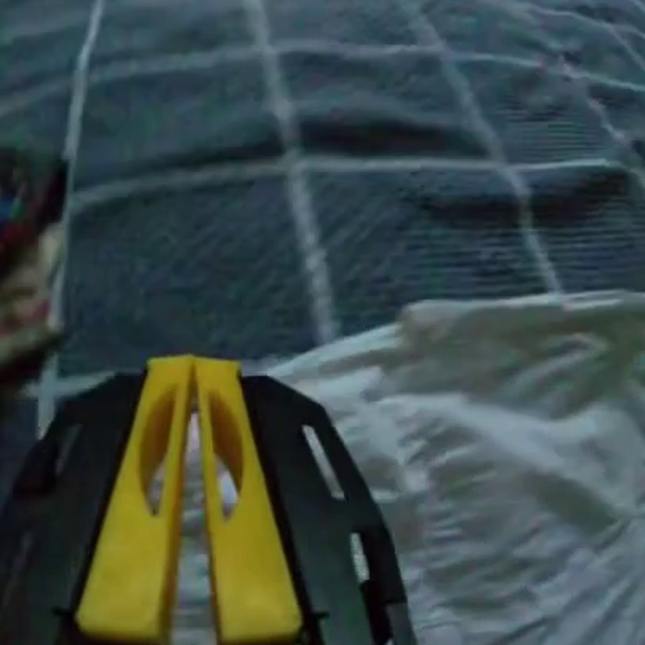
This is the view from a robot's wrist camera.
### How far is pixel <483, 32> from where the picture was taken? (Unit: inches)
22.5 in

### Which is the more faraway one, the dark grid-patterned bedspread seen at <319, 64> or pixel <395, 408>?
the dark grid-patterned bedspread seen at <319, 64>

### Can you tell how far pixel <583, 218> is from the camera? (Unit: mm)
448 mm

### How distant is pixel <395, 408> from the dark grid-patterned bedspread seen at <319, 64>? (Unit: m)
0.400 m

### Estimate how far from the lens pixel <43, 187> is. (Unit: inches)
13.6 in

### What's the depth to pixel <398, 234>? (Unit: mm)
398 mm

